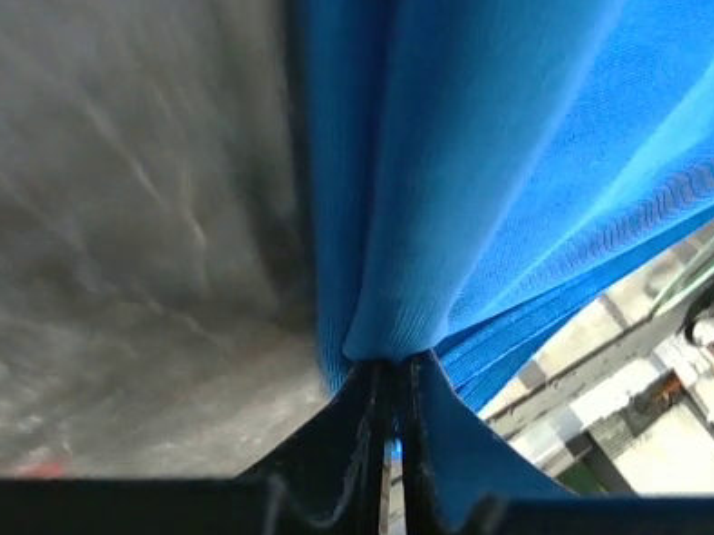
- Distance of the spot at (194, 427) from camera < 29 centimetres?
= yep
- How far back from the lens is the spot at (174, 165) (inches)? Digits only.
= 2.8
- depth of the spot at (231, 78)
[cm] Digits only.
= 6.5
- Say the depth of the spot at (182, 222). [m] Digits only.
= 0.079
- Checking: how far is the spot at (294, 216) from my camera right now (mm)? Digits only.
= 91
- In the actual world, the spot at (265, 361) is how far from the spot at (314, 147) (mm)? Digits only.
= 54
